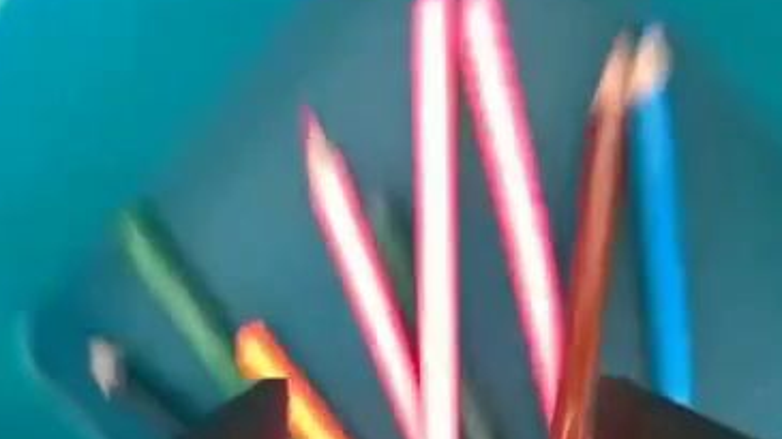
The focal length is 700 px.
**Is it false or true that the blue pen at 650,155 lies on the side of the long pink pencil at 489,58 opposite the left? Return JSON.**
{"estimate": "true"}

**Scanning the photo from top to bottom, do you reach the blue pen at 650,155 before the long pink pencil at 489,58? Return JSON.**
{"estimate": "no"}

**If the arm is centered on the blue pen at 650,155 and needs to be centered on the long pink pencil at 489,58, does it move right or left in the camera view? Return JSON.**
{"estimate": "left"}

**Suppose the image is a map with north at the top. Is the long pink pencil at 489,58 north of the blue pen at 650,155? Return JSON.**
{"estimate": "yes"}

